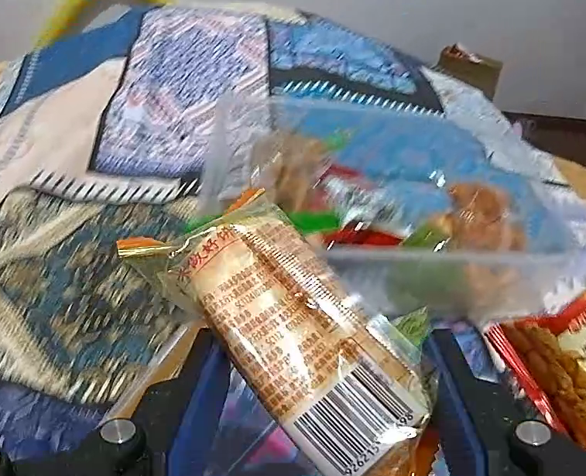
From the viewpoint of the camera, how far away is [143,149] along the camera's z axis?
0.419 m

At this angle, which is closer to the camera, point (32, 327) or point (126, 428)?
point (126, 428)

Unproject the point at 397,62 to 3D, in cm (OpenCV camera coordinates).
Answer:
(14.2, -24.2, 61.5)

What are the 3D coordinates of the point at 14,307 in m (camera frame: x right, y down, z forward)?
(-0.187, 0.048, 0.277)

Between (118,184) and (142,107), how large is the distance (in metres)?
0.091

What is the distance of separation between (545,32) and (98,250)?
1881mm

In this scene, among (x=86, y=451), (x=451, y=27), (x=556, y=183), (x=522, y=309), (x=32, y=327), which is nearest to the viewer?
(x=86, y=451)

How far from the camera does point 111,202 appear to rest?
0.376 metres

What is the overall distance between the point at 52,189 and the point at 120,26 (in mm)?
333

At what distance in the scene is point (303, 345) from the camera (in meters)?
0.111

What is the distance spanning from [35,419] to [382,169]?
0.346 m

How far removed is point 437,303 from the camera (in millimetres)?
309

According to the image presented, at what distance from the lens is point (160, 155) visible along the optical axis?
42.3 cm

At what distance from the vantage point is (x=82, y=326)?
29.5 centimetres

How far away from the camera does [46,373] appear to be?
0.837ft

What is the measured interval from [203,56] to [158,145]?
0.469ft

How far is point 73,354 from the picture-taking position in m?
0.278

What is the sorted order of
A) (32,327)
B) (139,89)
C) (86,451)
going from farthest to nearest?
1. (139,89)
2. (32,327)
3. (86,451)

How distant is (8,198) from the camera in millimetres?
335

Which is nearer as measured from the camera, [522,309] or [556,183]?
[522,309]

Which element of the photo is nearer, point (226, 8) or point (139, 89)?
point (139, 89)

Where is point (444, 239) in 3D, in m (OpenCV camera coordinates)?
(0.105, 0.001, 0.318)

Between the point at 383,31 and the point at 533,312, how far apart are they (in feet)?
4.422
